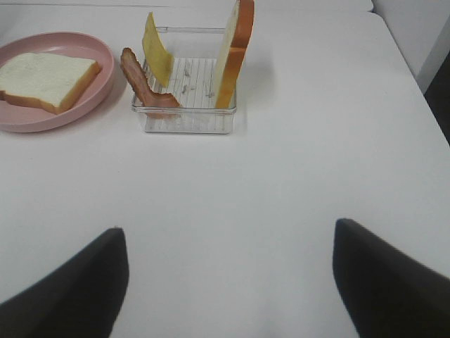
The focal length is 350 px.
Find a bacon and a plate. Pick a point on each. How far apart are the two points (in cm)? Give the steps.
Bacon: pixel (150, 98), depth ≈ 45.5 cm
Plate: pixel (19, 119), depth ≈ 48.5 cm
Difference across the image ≈ 18.7 cm
Depth difference = 48.5 - 45.5 = 3.0 cm
Distance = √(difference across the image² + depth difference²) = √(18.7² + 3.0²) = 18.9 cm
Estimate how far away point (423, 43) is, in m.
0.53
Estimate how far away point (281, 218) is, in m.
0.39
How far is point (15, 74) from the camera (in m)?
0.52
